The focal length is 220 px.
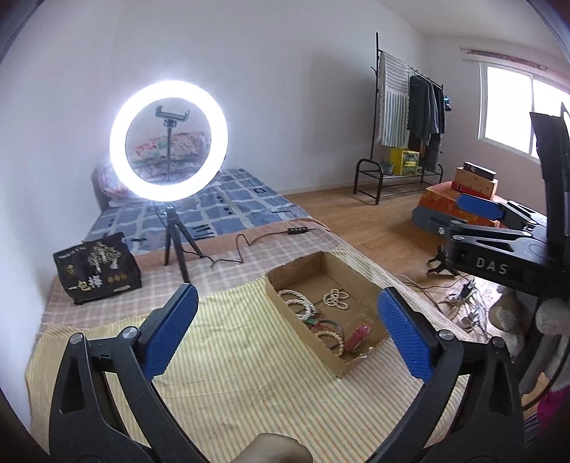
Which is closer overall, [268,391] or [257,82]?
[268,391]

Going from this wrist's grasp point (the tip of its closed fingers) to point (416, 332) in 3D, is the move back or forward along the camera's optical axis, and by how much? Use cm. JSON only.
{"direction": "back", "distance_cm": 6.1}

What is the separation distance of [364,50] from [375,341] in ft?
8.273

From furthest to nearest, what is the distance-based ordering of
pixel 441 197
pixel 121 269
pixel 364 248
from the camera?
pixel 441 197
pixel 364 248
pixel 121 269

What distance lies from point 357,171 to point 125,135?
6.589 ft

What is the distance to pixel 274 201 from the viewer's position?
1053 millimetres

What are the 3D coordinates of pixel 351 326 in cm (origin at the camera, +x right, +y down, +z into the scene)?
(12.9, 20.0, 38.6)

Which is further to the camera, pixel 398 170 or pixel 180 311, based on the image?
pixel 398 170

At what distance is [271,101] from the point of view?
1584mm

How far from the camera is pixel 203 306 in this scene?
0.429 m

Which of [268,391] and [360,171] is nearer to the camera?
[268,391]

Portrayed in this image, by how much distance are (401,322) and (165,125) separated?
0.465 metres

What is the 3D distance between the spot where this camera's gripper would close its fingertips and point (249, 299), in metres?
0.359

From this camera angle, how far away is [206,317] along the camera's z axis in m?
0.403

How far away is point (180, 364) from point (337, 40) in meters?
2.438

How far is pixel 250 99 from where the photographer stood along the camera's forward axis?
1507 mm

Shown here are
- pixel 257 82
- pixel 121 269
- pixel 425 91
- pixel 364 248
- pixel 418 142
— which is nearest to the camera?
pixel 121 269

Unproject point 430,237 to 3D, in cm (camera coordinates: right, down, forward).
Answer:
(106.1, 9.4, 136.2)

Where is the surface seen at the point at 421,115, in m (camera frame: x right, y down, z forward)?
(1.392, -1.117, 1.732)

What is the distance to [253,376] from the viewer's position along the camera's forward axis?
0.971 feet

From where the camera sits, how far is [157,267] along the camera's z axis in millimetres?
537

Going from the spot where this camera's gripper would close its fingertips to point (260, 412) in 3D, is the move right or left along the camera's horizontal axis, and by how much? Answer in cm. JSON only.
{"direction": "left", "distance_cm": 3.8}

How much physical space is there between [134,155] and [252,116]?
3.246ft

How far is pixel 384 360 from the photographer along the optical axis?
1.019 feet

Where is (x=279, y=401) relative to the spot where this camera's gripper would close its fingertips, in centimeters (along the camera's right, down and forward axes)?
(-0.9, 23.7, 12.7)

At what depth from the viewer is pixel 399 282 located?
1.678ft

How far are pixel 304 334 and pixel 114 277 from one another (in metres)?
0.460
